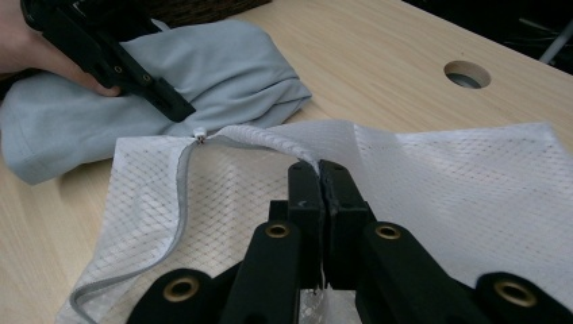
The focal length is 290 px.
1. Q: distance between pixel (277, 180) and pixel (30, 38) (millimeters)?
204 mm.
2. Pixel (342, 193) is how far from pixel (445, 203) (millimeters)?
188 mm.
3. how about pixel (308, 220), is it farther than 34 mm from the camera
Yes.
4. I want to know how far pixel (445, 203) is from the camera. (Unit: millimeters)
232 mm.
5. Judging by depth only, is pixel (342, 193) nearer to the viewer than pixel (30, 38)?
Yes.
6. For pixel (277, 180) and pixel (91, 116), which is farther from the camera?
Pixel (91, 116).
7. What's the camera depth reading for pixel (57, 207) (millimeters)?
233 mm.
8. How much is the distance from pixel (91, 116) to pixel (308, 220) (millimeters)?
230 mm.
